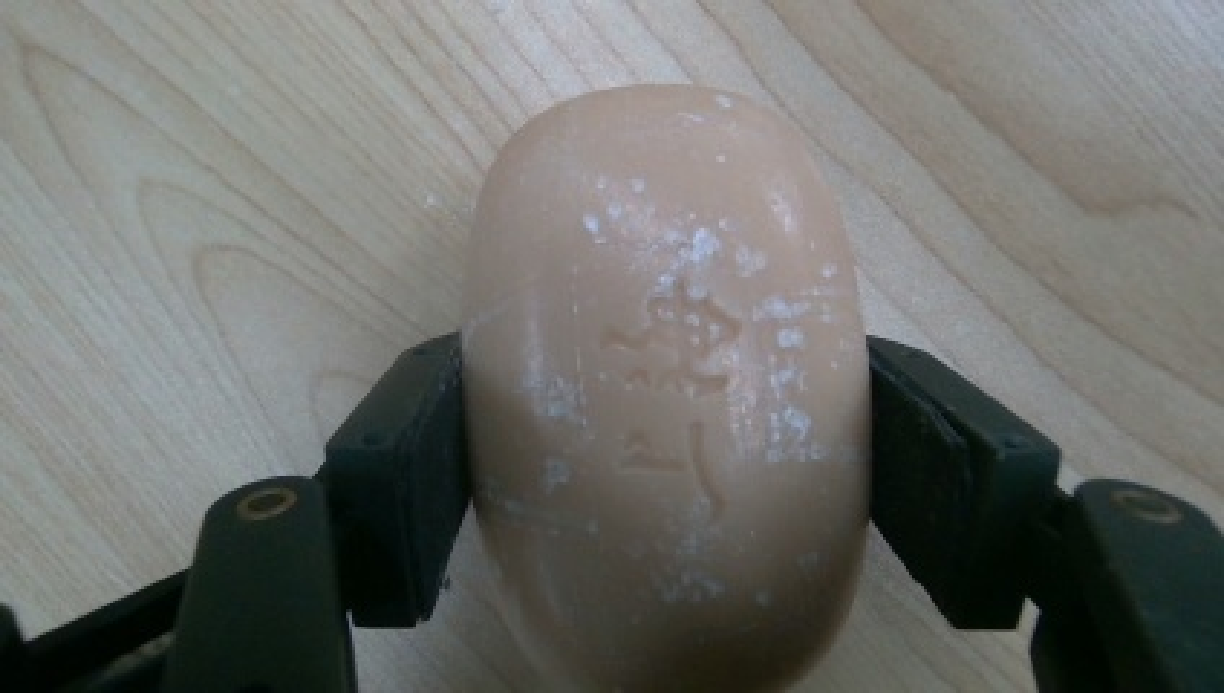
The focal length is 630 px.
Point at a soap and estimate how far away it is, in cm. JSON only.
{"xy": [668, 397], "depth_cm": 6.8}
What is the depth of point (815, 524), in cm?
7.0
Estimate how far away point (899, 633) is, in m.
0.105
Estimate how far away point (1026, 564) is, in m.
0.067
